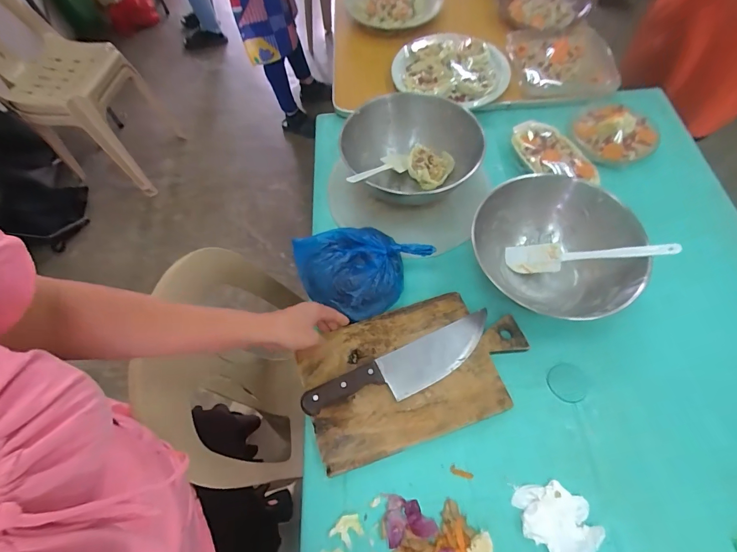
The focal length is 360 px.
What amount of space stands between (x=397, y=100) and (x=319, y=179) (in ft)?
0.757

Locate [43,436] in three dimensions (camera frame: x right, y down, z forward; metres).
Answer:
(-0.171, 0.084, 0.192)

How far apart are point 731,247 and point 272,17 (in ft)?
5.403

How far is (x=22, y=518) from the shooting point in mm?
169

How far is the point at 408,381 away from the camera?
0.509 metres

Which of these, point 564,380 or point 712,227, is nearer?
point 564,380

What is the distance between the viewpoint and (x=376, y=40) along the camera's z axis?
0.943 metres

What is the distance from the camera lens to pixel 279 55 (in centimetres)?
150.7

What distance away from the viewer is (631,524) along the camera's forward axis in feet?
1.462

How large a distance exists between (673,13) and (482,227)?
1091mm

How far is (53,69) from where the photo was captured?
5.319 feet

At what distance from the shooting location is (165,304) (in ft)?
1.264

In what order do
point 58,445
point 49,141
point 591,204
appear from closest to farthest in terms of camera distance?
point 58,445 → point 591,204 → point 49,141

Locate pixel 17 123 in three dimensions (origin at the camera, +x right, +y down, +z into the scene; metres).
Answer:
(-1.748, -0.758, 1.814)

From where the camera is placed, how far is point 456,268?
61.3 centimetres

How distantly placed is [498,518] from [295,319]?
1.166ft

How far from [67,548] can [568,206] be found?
635 mm

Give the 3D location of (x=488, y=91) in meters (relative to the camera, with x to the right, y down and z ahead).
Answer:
(0.249, -0.385, 0.757)

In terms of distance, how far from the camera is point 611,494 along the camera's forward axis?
46.1 cm

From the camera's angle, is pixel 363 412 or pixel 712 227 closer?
pixel 363 412

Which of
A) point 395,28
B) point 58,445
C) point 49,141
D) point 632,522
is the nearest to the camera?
point 58,445

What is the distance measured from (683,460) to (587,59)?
848 millimetres
